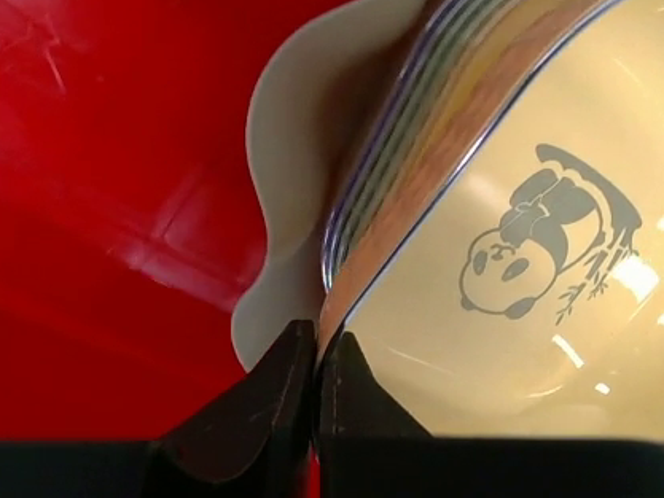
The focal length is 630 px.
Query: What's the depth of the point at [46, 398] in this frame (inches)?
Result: The camera is 7.9in from the point at [46, 398].
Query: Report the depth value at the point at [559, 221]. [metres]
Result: The camera is 0.170m from the point at [559, 221].
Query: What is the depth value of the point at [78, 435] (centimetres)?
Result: Around 19.9cm.
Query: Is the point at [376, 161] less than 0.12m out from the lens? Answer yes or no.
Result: no
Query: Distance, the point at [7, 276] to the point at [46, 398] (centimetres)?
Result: I get 4.5cm.
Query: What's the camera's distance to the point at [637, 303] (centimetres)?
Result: The camera is 19.2cm from the point at [637, 303].
